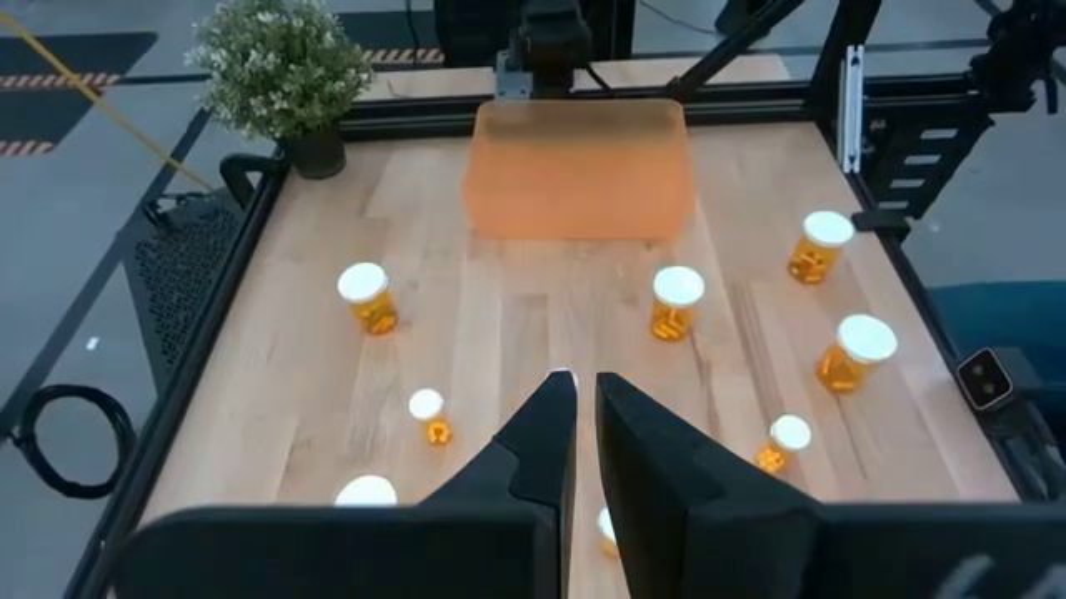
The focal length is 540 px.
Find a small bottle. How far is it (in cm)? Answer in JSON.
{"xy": [363, 280], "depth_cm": 51.1}
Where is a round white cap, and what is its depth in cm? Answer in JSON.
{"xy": [678, 288], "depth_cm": 48.9}
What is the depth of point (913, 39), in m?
2.321
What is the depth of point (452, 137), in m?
0.750
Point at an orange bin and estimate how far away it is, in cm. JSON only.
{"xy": [578, 168], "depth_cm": 64.6}
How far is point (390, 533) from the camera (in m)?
0.035
